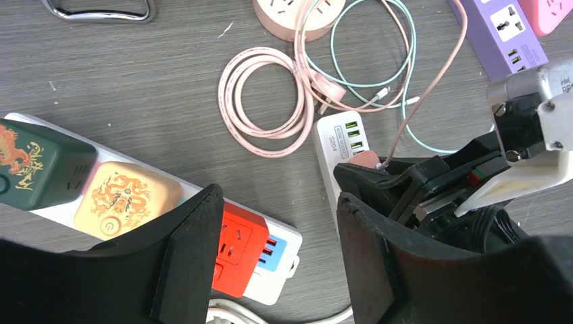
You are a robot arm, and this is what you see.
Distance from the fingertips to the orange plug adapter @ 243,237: 95 millimetres.
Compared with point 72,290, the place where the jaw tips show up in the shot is higher.
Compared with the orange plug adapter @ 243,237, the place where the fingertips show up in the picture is higher.
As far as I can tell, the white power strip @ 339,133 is 302 millimetres from the camera.
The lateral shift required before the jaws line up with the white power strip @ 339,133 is 58 millimetres to the right.
